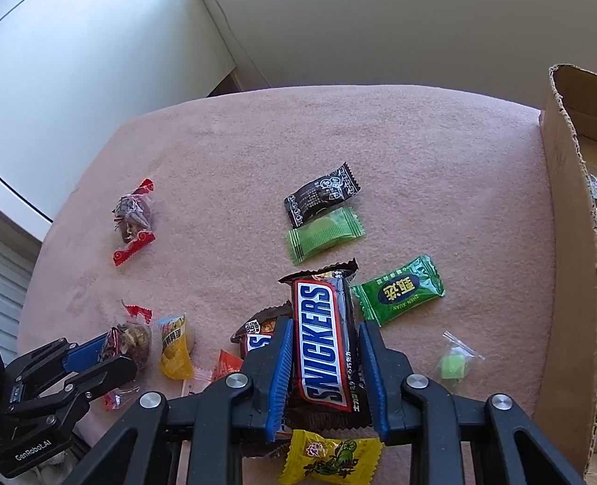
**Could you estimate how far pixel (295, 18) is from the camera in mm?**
514

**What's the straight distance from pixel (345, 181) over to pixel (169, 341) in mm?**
152

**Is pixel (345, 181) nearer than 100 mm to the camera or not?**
no

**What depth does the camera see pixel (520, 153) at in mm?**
158

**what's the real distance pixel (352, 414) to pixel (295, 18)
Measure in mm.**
720

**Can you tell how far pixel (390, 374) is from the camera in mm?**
80

